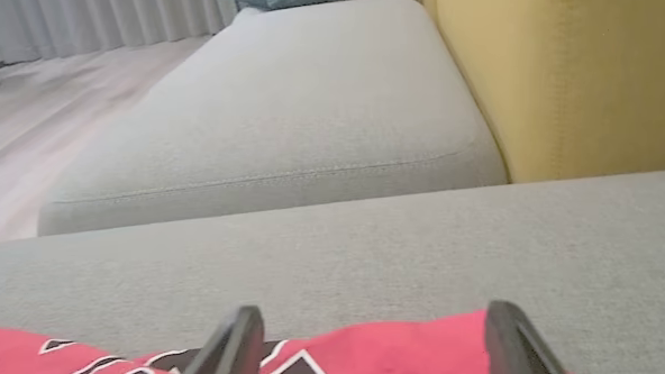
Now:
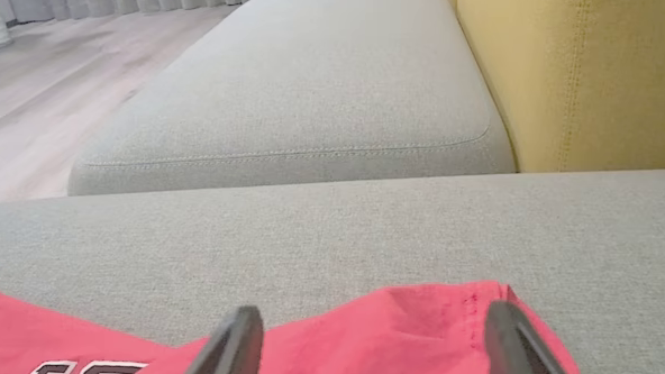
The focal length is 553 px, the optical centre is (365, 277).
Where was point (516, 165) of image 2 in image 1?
[507, 176]
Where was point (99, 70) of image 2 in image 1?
[85, 106]
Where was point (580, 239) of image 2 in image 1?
[581, 254]
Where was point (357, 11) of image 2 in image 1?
[336, 30]
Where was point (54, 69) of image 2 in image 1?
[40, 107]
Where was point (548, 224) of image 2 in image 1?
[545, 239]
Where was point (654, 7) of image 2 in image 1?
out of view
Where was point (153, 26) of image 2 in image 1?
[138, 59]
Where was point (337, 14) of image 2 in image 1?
[315, 33]
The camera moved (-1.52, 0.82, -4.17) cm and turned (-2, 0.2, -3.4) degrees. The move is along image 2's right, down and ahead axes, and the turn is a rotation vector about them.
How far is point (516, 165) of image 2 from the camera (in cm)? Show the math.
In image 1: (507, 176)
Lens distortion: small
With the camera's turn undone = (507, 176) rotated by (2, -0.2, 3.4) degrees = (512, 165)
Parallax in x = 512 - 516 = -4 px, too small to triangulate
Depth: about 69.1 cm
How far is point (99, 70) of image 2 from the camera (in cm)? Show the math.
In image 1: (85, 106)
Lens distortion: small
With the camera's turn undone = (85, 106) rotated by (2, -0.2, 3.4) degrees = (91, 68)
Parallax in x = 91 - 99 = -8 px, too small to triangulate
Depth: about 240.9 cm
